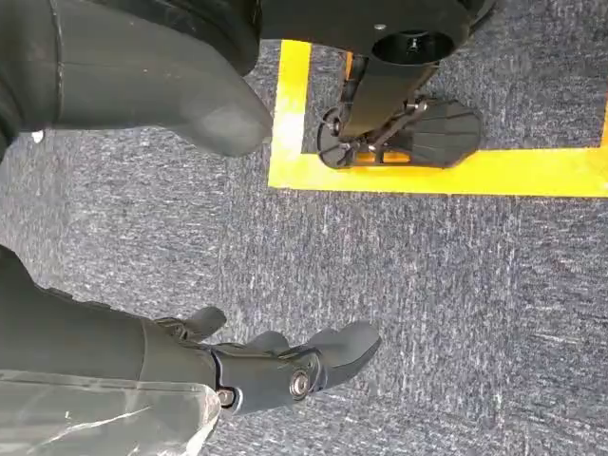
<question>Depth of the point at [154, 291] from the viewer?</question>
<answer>83.3 centimetres</answer>
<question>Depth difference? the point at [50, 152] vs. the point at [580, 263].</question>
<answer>51.7 centimetres</answer>
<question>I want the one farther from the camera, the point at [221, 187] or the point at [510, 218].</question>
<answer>The point at [221, 187]</answer>
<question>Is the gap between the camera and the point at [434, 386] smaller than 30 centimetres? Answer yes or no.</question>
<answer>No</answer>
